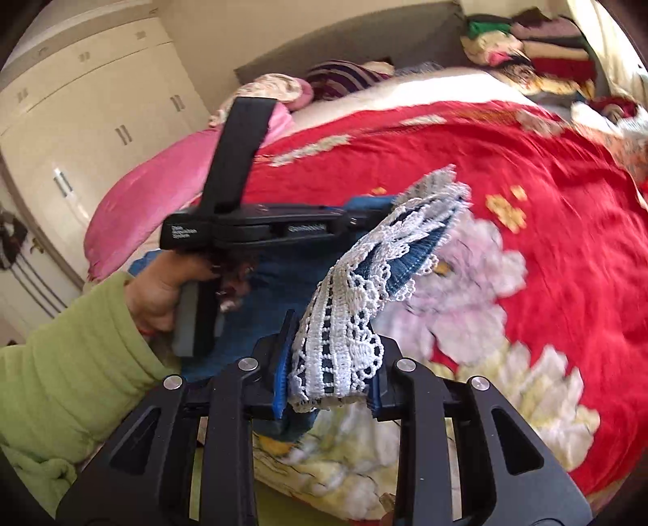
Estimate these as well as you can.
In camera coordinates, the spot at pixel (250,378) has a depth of 2.8 inches.
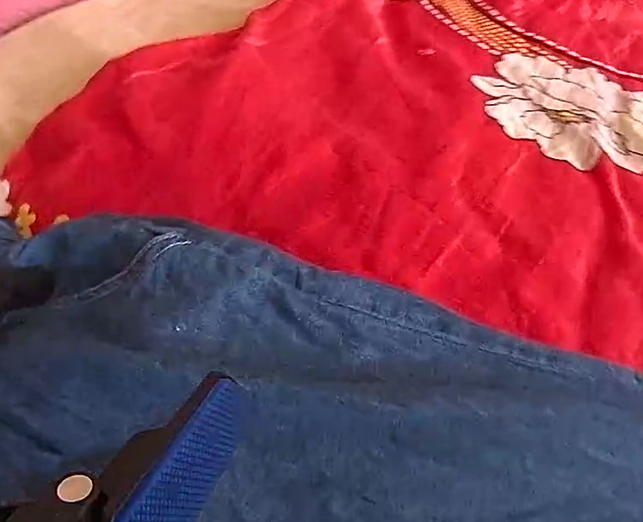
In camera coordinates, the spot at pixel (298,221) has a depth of 8.7 inches.
